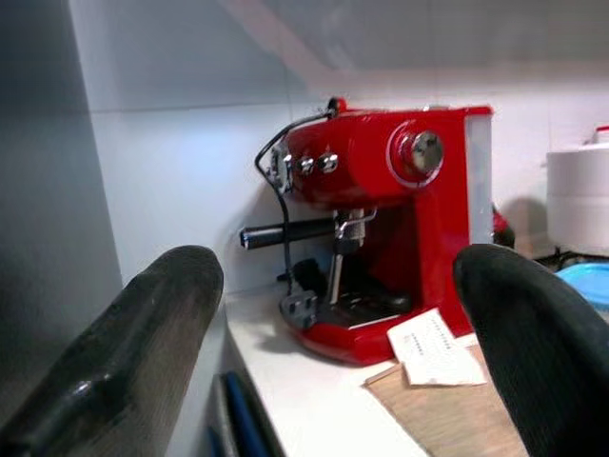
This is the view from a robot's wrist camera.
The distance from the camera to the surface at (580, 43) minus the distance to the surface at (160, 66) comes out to 31.5 centimetres.
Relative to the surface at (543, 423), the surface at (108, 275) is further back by 41.6 centimetres.
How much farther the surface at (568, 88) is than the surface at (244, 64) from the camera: 27.1 centimetres.
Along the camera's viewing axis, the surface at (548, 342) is 6.6 centimetres out.
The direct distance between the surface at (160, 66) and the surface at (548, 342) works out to 58.1 centimetres.
